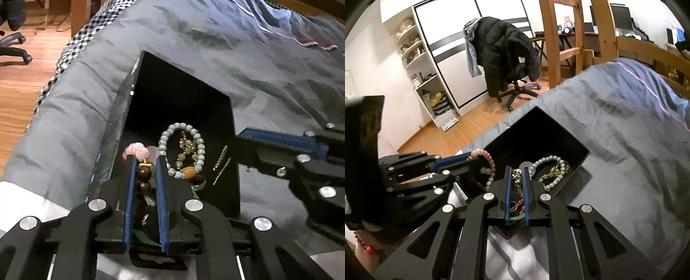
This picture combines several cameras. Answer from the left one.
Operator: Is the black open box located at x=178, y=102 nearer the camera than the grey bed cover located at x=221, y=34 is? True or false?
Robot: True
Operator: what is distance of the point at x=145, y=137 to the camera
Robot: 0.238 meters
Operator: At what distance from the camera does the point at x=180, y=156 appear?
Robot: 0.248 meters
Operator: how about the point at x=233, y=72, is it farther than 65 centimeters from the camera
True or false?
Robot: False
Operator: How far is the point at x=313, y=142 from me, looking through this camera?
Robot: 0.114 meters
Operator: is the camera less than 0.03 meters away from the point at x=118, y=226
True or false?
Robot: False
